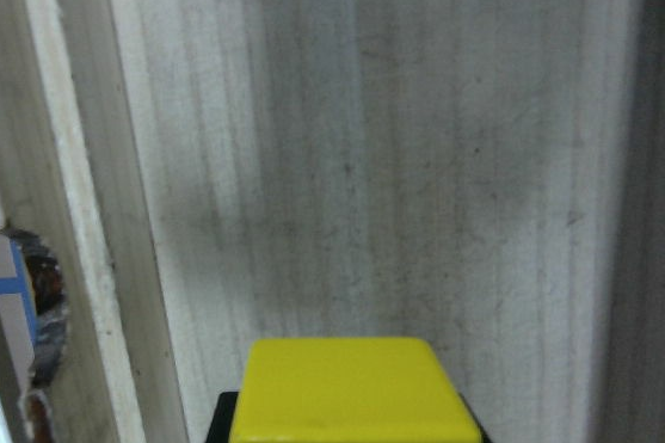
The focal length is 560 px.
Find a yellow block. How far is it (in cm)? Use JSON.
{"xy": [356, 435], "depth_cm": 11.0}
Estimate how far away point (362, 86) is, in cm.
17.7
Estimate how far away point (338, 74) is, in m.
0.176
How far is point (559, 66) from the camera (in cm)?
17.3
